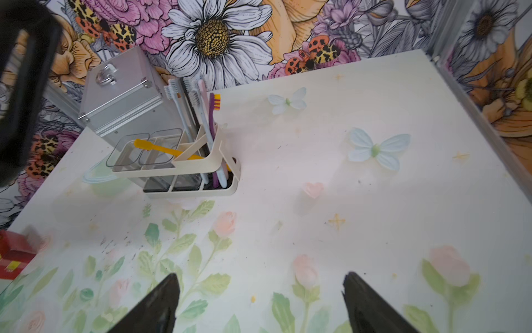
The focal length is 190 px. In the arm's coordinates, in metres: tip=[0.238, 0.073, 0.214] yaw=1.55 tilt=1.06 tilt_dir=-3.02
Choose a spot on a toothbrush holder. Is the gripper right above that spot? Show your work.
Toothbrush holder: pixel (184, 193)
Where the gripper would land: (297, 295)
Offset right in the picture ≈ -0.225 m
Offset up in the picture ≈ 0.175 m
Picture right, in the arm's axes = (cos(yaw), sin(yaw)) = (cos(1.55), sin(1.55)) = (0.021, 1.000)
Picture up, in the arm's axes = (-sin(yaw), cos(yaw)) = (-1.000, 0.021)
Move = offset right × picture right + offset up × picture up = -0.225 × (0.021, 1.000) + 0.175 × (-1.000, 0.021) = (-0.180, -0.221) m
New position = tip + move = (0.238, 0.073) + (-0.180, -0.221) = (0.058, -0.148) m
Length of the move = √((-0.180)² + (-0.221)²) = 0.285 m
Lined up (within 0.02 m)? 0.285 ≥ 0.02, so no
